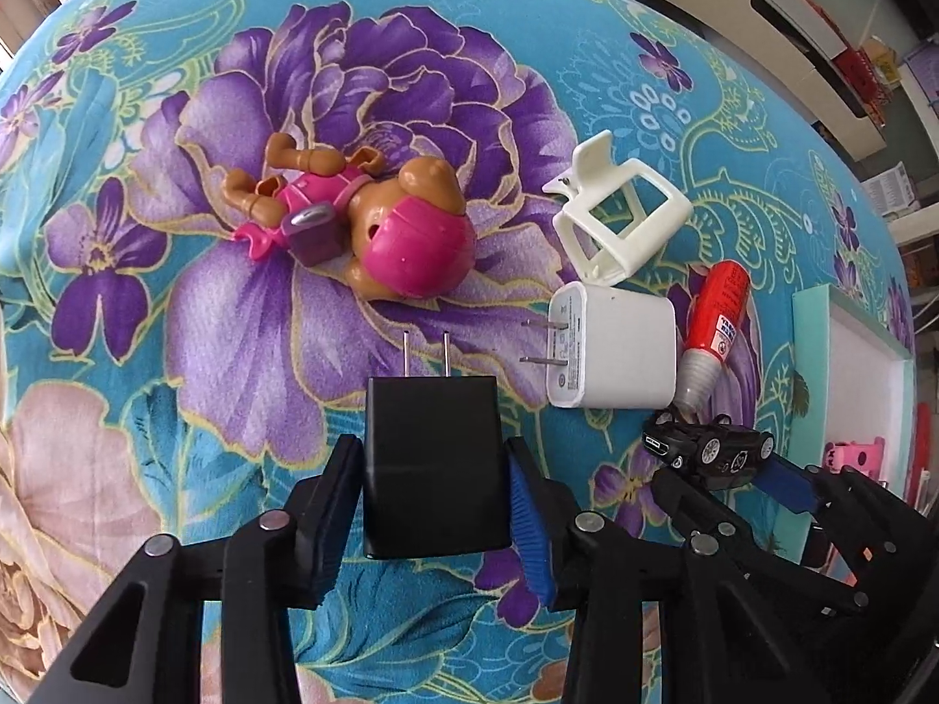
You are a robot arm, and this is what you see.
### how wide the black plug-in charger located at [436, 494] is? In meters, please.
The width of the black plug-in charger located at [436, 494] is 0.038m.

